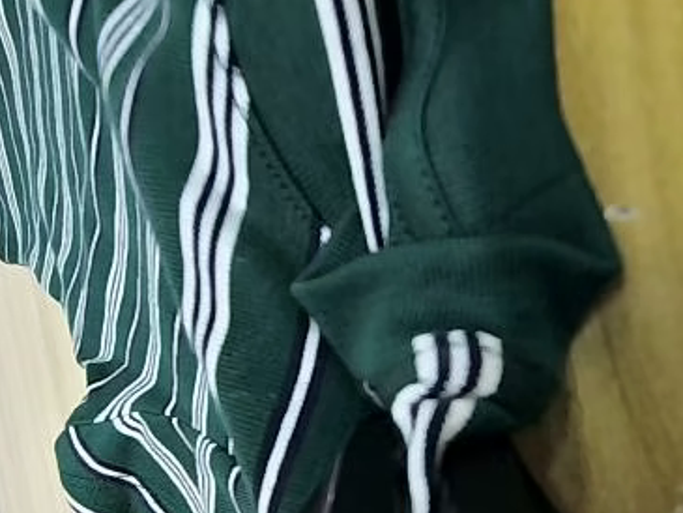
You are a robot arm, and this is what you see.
pixel x=395, y=349 distance from lens (millimeters):
74
direct distance the T-shirt near x=438, y=345–pixel x=556, y=73 (millimeters):
37
the T-shirt near x=438, y=345 depth estimate (millimeters):
70
pixel x=395, y=349–pixel x=440, y=311 distance (millimeters):
8
